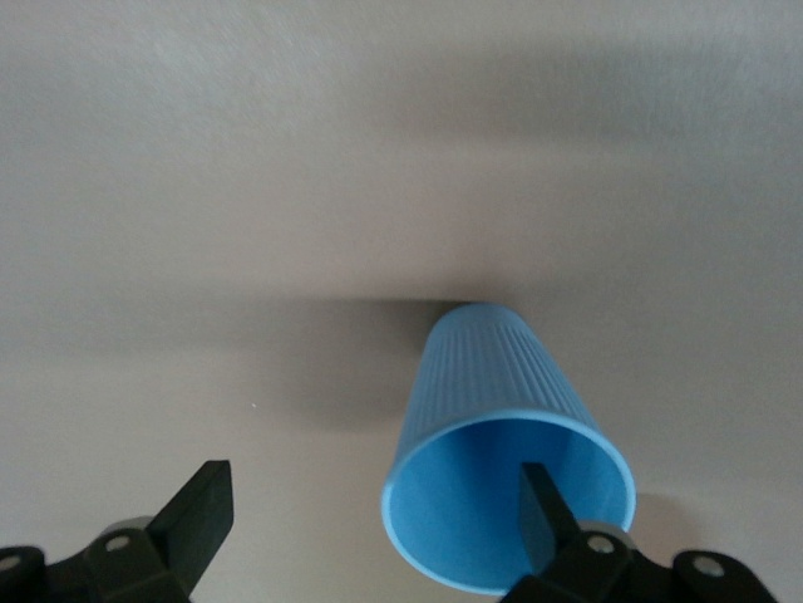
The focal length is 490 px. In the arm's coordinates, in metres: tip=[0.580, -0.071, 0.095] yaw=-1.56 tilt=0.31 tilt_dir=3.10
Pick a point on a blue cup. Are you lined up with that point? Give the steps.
Blue cup: pixel (494, 407)
Spot straight below the gripper: (388, 351)
Offset right in the picture ≈ 0.037 m
Offset up in the picture ≈ 0.039 m (measured in the arm's xy plane; from this camera angle, the point appears below the landing spot)
Picture right, in the arm's axes = (cos(yaw), sin(yaw)) = (cos(-1.56), sin(-1.56)) = (0.011, -1.000)
Picture up, in the arm's axes = (-sin(yaw), cos(yaw)) = (1.000, 0.011)
Move = offset right × picture right + offset up × picture up = 0.037 × (0.011, -1.000) + 0.039 × (1.000, 0.011) = (0.039, -0.037) m
New position = tip + move = (0.580, -0.071) + (0.039, -0.037) = (0.619, -0.108) m
Length of the move = √(0.039² + (-0.037)²) = 0.054 m
Lined up (within 0.02 m)? 0.054 ≥ 0.02, so no
